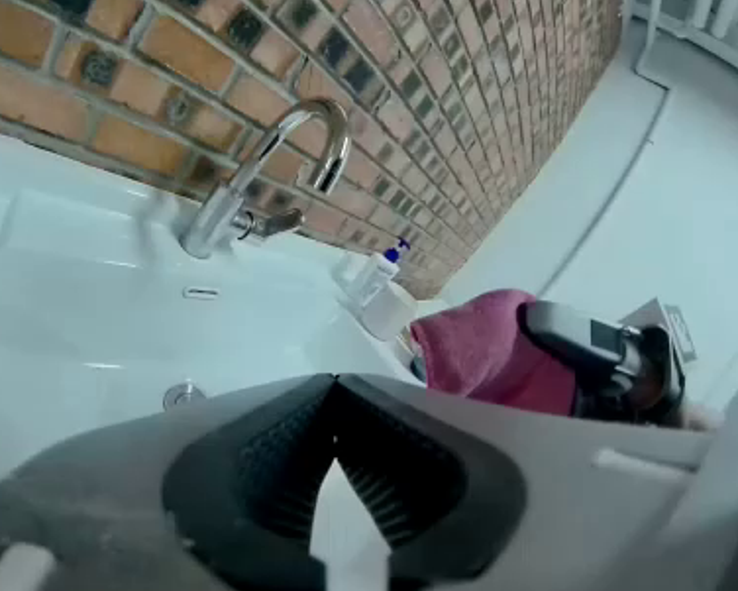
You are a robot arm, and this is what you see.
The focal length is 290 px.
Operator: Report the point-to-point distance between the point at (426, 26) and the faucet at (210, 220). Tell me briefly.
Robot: The distance of the point at (426, 26) from the faucet at (210, 220) is about 46.3 cm.
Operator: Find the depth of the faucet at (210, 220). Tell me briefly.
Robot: Looking through the camera, the faucet at (210, 220) is about 33.4 cm away.
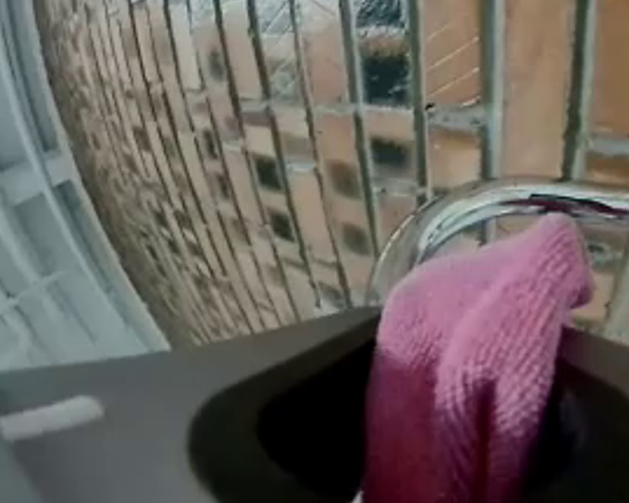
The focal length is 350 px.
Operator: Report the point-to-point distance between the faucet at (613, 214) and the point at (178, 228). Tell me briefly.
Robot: The distance of the faucet at (613, 214) from the point at (178, 228) is about 73.1 cm.
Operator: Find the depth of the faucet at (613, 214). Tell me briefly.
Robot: Looking through the camera, the faucet at (613, 214) is about 13.1 cm away.
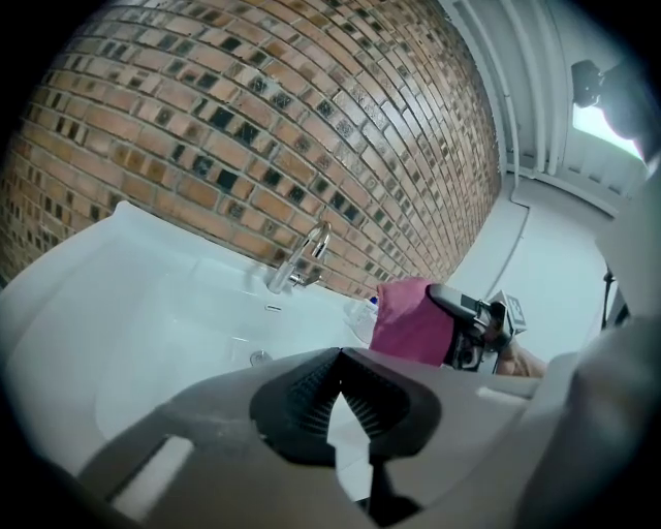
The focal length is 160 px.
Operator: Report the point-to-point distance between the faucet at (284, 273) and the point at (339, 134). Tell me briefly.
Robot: The distance of the faucet at (284, 273) from the point at (339, 134) is about 43.4 cm.
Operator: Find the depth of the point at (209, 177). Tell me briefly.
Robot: Looking through the camera, the point at (209, 177) is about 29.6 cm away.
